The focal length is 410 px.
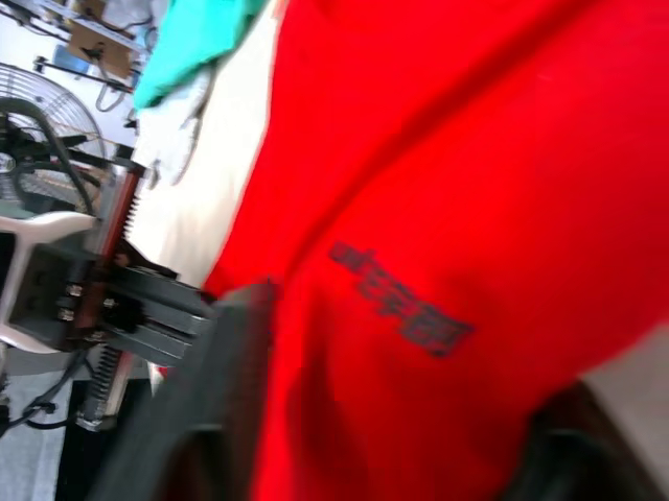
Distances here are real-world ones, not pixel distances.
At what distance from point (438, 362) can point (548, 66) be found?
0.070 metres

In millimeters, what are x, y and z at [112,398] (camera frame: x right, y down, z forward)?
(-97, 65, 176)

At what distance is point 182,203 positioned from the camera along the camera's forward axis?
0.311 meters

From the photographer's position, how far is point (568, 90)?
8.6cm

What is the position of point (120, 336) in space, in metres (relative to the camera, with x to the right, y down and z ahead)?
(-0.086, 0.035, 0.162)

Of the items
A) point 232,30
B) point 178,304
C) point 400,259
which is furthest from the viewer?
point 232,30

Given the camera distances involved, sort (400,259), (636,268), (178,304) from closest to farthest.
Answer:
(636,268), (400,259), (178,304)

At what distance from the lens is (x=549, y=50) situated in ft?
0.301

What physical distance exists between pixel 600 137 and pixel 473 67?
0.129ft

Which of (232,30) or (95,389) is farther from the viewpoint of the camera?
(232,30)

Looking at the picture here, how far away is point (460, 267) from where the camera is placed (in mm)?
89

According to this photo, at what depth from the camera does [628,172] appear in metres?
0.075

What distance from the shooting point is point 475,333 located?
0.081 meters

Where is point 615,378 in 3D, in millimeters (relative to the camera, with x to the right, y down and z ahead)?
(47, 22, 69)

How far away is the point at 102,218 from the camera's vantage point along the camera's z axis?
0.161 metres

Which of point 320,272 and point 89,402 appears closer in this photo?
point 320,272

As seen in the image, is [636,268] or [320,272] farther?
[320,272]

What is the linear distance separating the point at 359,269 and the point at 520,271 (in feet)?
0.129

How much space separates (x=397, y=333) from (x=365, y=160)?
0.170 feet

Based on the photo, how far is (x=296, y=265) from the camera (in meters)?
0.132

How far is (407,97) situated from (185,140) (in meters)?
0.248

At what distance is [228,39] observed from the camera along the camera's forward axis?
28.4 cm

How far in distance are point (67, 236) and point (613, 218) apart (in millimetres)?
179
